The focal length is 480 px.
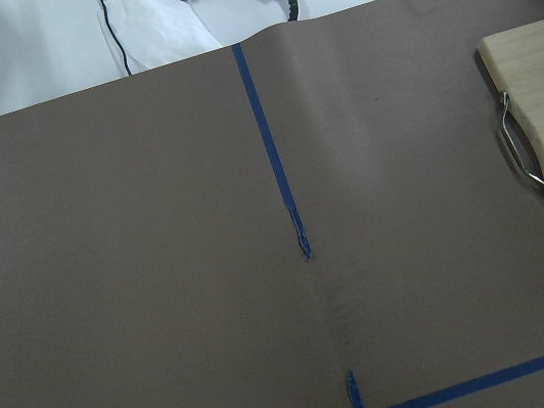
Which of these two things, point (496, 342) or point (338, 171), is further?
point (338, 171)

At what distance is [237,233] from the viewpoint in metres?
0.463

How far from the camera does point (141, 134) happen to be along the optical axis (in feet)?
1.650

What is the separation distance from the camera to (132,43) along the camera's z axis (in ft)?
2.119

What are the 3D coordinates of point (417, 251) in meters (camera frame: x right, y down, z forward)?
(0.136, 0.044, 0.446)

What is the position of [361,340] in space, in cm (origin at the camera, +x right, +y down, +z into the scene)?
(8.0, 12.2, 42.7)

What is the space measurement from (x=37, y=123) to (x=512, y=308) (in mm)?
512

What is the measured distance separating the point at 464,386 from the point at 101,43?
602 mm

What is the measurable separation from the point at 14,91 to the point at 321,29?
0.421 meters

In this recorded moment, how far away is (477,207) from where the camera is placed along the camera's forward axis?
1.489 feet

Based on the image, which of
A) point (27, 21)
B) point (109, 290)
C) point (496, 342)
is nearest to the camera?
point (496, 342)

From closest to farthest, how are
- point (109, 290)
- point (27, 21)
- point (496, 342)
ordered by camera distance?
point (496, 342), point (109, 290), point (27, 21)

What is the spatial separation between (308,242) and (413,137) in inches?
5.98

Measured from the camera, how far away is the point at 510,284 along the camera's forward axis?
431 mm

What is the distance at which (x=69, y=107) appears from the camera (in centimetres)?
51.9

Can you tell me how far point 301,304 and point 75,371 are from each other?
216 mm

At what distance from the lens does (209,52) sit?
20.72 inches

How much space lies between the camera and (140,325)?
1.459 feet

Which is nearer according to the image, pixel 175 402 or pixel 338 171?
pixel 175 402

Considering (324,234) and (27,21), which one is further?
(27,21)

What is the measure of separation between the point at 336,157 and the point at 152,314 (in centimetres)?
23.4

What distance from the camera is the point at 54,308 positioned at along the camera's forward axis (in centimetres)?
45.5

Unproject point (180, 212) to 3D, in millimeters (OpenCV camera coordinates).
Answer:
(-91, 8, 474)
